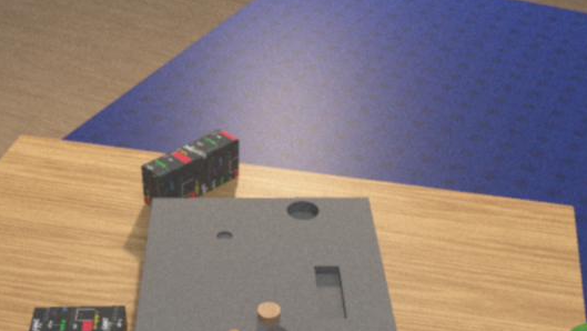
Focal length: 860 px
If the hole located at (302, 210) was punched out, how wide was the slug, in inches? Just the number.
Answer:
1.1
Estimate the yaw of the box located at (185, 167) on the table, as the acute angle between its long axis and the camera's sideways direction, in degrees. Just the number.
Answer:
46
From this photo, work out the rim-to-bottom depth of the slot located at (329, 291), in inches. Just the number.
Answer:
0.3
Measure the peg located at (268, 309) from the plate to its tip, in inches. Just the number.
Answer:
0.3
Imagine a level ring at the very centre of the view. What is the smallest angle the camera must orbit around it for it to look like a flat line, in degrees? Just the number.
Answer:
33
